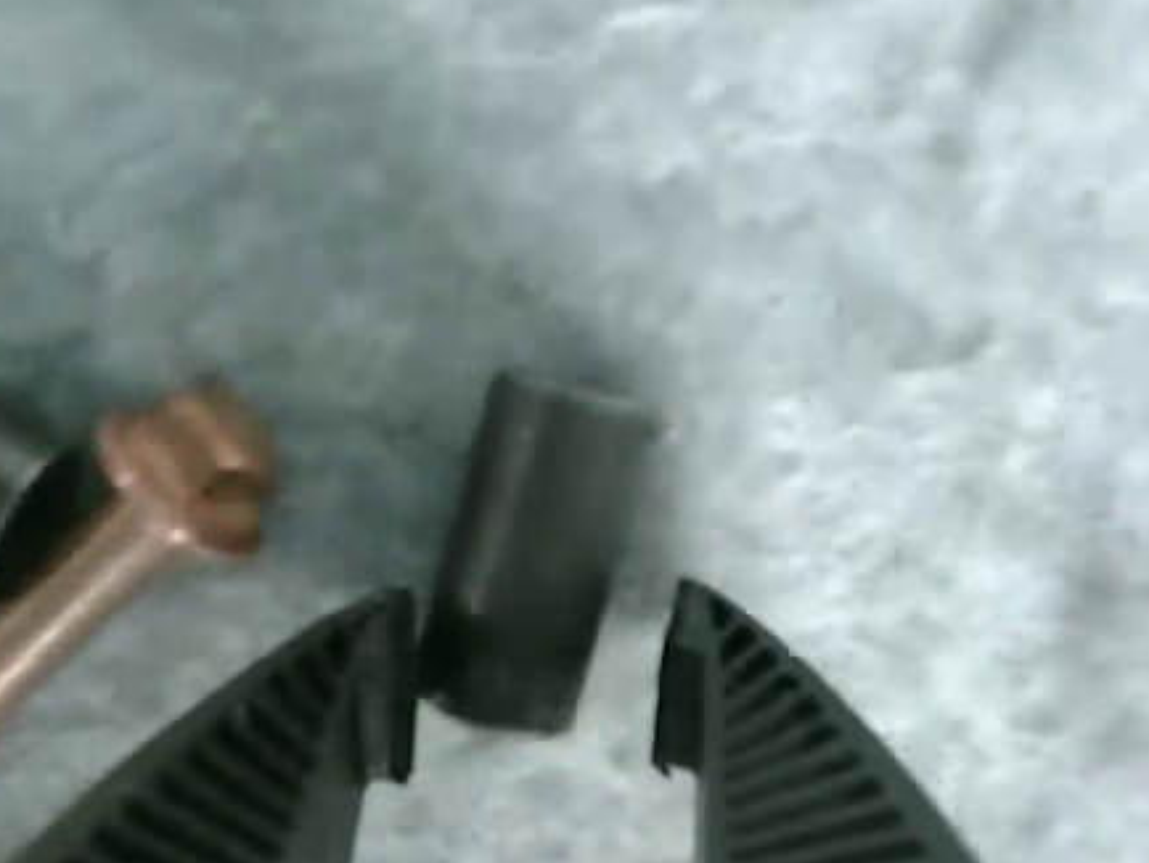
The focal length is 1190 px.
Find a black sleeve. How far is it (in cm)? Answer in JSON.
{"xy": [536, 522], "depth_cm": 11.6}
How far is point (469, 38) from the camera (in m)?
0.13
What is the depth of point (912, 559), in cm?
12.8
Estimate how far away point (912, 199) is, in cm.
12.8
